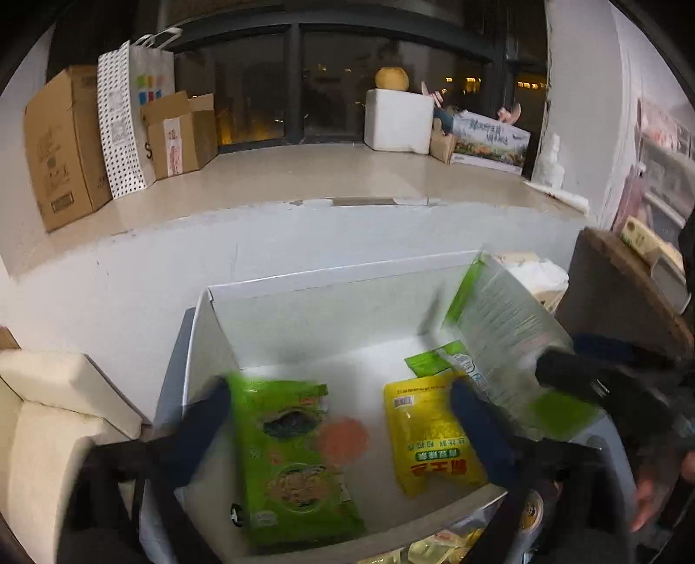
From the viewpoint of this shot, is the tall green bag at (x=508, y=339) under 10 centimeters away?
No
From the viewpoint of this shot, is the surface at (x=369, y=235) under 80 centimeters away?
Yes
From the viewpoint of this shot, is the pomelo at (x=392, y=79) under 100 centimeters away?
Yes
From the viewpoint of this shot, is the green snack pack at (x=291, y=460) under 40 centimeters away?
Yes
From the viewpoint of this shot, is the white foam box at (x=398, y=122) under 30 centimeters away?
No
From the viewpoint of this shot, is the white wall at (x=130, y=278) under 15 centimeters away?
No
